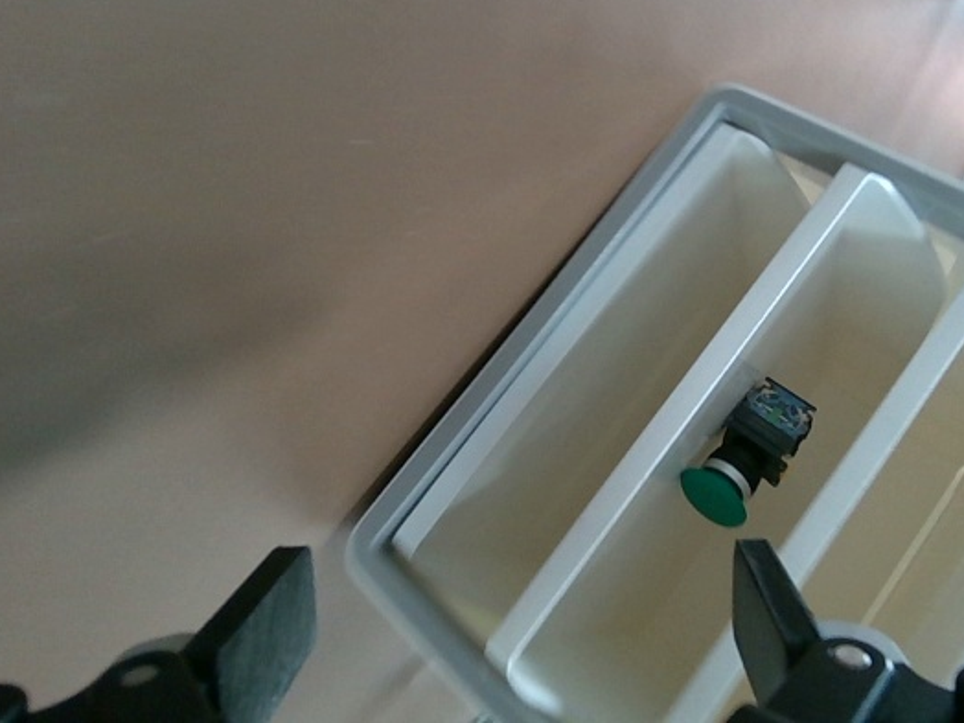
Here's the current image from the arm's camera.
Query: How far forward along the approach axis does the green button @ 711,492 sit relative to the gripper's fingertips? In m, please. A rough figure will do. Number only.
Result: 0.17
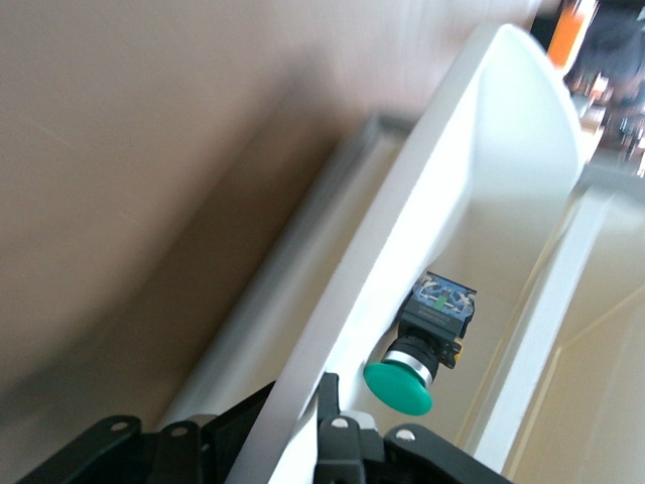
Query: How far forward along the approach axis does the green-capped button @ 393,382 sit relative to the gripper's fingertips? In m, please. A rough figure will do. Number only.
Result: 0.04
